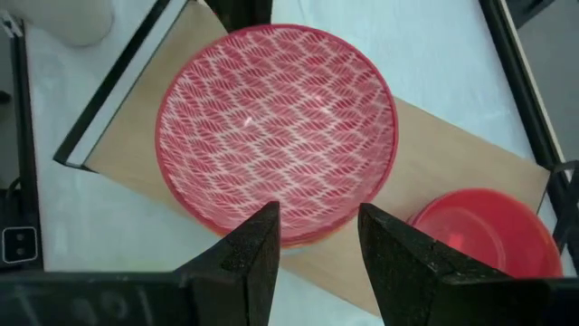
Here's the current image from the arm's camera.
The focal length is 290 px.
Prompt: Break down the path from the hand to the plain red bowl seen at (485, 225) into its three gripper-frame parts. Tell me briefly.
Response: It needs 16.2 cm right, 8.5 cm down and 12.8 cm forward.

